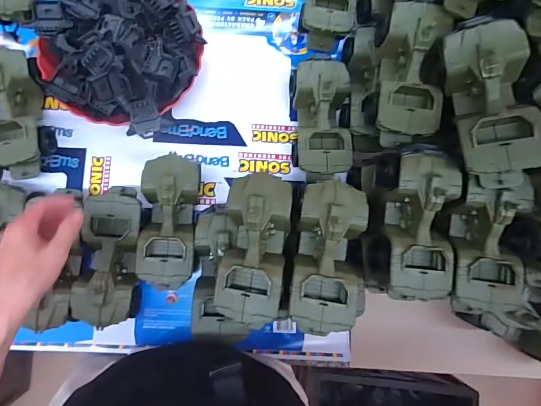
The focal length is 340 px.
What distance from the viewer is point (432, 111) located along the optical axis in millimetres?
443

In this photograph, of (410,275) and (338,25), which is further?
(338,25)

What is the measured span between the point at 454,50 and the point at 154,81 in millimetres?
390

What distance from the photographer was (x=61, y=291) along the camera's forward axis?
17.47 inches

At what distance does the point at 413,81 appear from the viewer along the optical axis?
0.449 m

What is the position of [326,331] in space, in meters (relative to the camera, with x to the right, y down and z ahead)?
(0.062, 0.147, 0.415)

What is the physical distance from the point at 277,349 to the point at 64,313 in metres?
0.308

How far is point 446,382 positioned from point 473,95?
824 millimetres

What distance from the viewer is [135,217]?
0.463m

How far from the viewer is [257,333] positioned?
53.8 cm

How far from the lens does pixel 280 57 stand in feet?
1.853

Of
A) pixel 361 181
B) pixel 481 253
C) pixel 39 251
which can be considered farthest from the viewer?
pixel 361 181

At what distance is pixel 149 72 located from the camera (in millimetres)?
470

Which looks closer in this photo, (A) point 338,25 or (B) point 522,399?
(A) point 338,25

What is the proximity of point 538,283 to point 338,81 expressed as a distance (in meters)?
0.373

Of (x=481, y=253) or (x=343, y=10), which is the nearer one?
(x=481, y=253)

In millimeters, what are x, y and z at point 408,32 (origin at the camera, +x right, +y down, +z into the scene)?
(172, -216, 436)

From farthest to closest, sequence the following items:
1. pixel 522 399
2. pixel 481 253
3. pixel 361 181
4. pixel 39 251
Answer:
pixel 522 399 → pixel 361 181 → pixel 481 253 → pixel 39 251

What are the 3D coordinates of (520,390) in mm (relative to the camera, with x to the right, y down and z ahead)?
(856, 641, 1316)

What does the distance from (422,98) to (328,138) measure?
133 millimetres

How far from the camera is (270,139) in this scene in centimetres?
55.9

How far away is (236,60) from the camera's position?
1.841ft

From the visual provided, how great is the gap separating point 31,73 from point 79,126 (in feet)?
0.323
